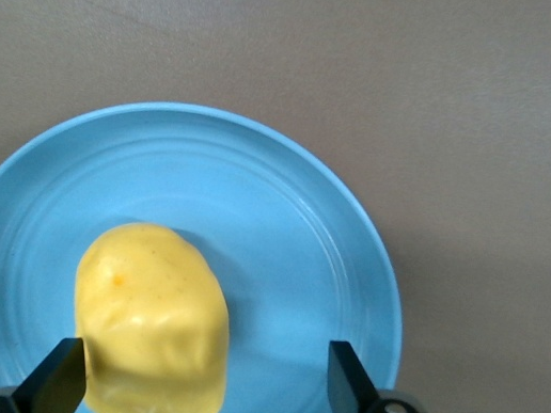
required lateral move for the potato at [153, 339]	left
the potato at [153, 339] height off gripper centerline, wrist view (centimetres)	1 up
